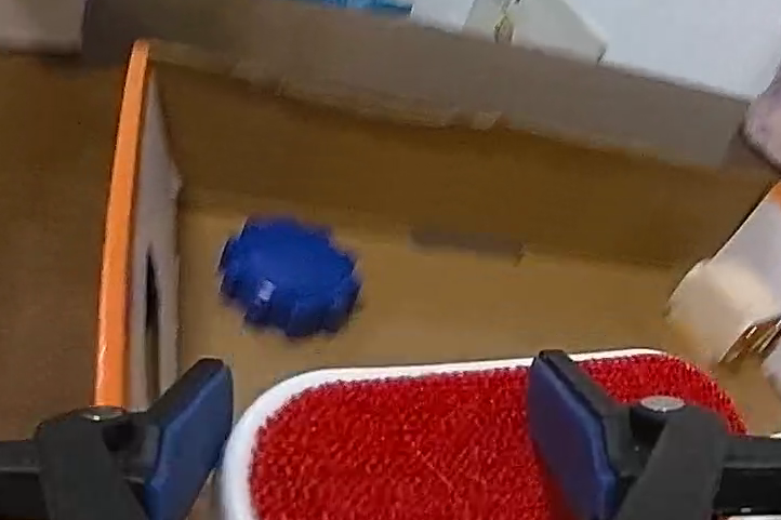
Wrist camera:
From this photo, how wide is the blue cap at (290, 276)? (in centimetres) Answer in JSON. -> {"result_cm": 5.2}
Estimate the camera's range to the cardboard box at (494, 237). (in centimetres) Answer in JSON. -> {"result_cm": 37.0}
